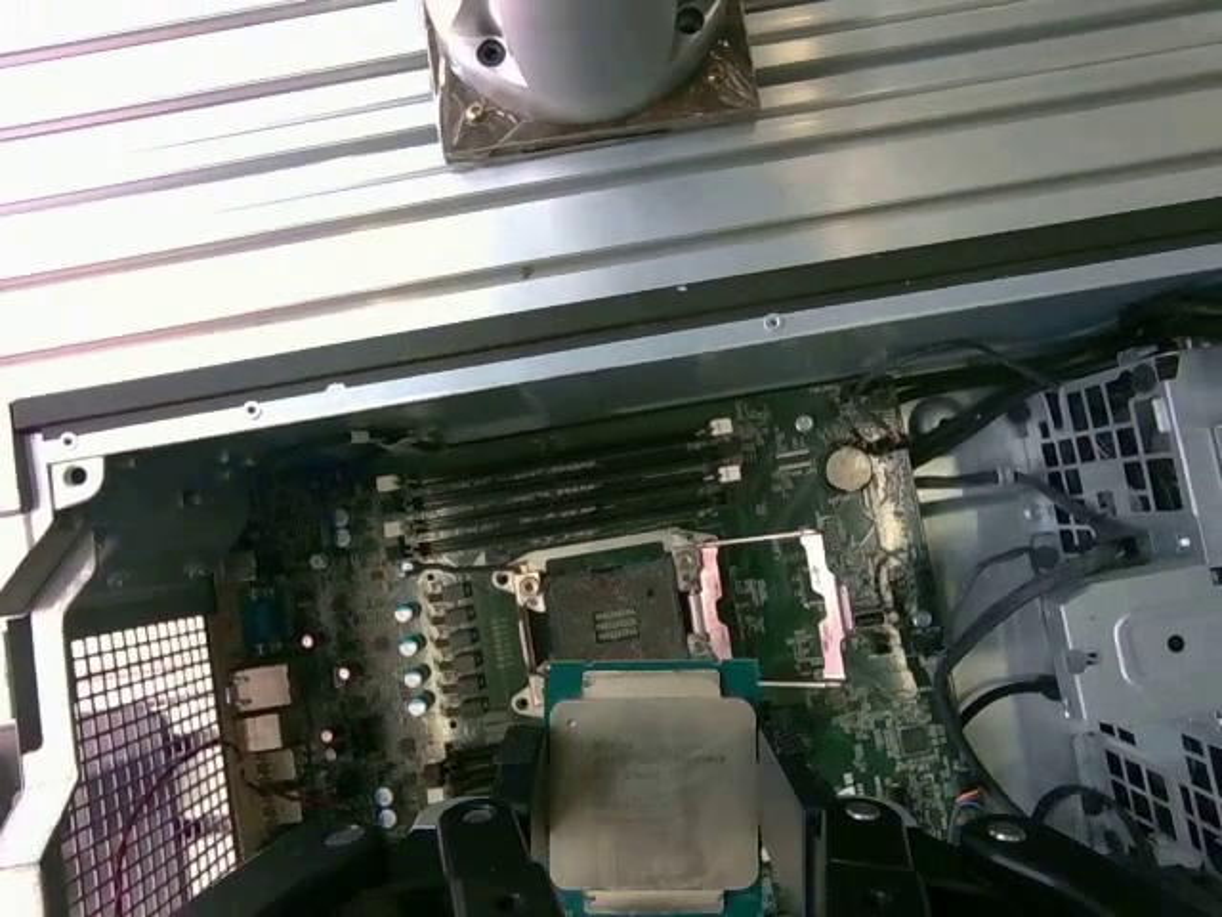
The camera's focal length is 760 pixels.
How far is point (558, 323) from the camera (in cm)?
19.6
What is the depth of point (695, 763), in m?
0.156
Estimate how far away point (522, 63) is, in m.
0.343
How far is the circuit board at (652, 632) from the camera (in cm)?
33.3
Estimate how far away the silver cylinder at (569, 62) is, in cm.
36.5
